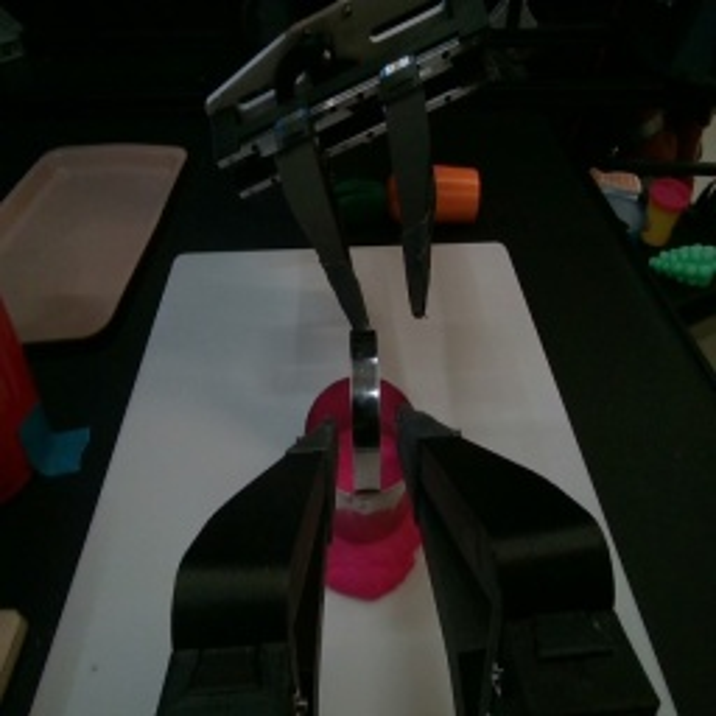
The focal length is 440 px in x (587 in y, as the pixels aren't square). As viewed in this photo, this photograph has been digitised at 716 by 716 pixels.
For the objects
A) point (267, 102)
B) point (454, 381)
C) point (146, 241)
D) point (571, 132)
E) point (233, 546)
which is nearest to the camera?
point (233, 546)

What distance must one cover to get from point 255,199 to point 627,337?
30.5 cm

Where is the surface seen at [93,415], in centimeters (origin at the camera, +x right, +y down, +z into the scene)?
(-15.9, 2.5, 26.1)

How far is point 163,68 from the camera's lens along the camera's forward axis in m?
0.550

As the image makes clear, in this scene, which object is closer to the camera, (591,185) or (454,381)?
(454,381)

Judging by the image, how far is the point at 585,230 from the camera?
1.168 feet

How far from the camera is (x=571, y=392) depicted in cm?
26.4

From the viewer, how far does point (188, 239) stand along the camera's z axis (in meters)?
0.360

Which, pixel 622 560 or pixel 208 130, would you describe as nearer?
pixel 622 560

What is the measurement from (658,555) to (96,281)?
38.3 centimetres

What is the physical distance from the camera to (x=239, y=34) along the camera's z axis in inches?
23.60

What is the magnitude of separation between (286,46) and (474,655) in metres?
0.187

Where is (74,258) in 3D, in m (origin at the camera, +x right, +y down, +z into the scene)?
(-0.228, -0.061, 0.347)

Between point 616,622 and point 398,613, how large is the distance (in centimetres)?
13.7

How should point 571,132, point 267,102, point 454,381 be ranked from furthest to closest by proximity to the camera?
point 571,132 > point 454,381 > point 267,102

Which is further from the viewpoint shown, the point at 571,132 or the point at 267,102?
the point at 571,132

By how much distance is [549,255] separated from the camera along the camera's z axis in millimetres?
338

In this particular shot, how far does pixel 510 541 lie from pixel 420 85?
5.89 inches

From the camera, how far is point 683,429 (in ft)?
0.813

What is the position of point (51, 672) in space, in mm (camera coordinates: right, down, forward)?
(-131, 100, 185)

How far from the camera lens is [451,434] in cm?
11.6

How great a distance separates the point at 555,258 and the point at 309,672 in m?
0.309

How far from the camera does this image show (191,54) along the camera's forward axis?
22.72 inches
